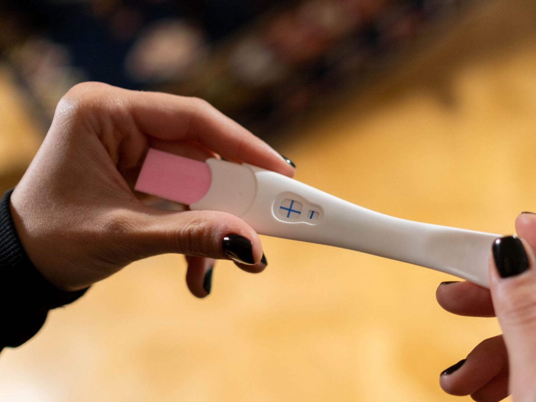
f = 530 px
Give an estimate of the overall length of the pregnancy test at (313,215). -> 12.8 cm
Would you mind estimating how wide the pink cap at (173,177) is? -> 1.7 cm
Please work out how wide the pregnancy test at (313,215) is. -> 1.8 cm
